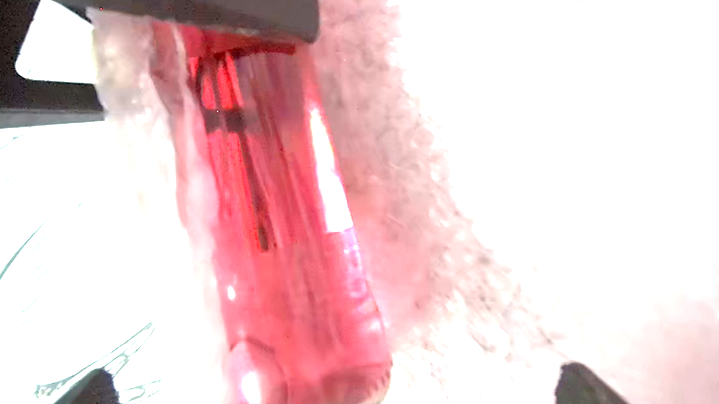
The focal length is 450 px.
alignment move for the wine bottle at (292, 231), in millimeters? left 12 mm, then up 17 mm
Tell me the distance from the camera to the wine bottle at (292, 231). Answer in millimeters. 115 mm
